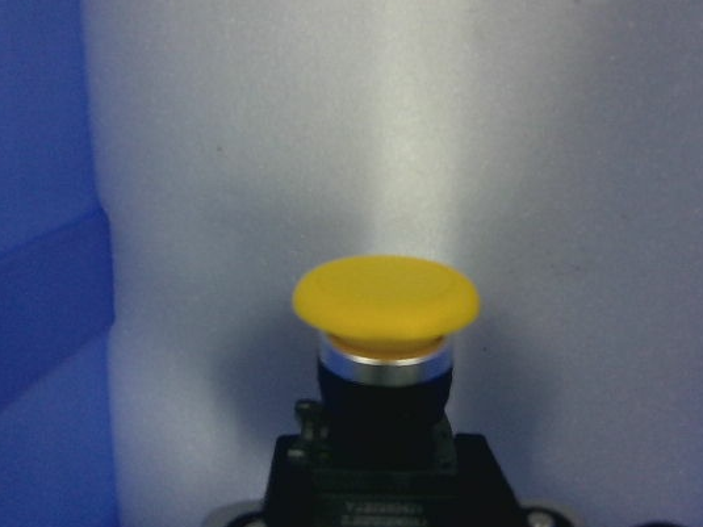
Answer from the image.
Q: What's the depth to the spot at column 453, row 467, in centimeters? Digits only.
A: 13.2
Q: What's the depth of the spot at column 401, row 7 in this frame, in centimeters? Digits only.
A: 16.9
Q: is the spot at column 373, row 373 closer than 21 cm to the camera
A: Yes
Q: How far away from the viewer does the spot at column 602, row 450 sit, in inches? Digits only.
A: 7.9
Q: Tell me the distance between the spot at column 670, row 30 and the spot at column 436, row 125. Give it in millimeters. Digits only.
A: 66
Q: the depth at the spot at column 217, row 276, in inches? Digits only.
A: 7.7
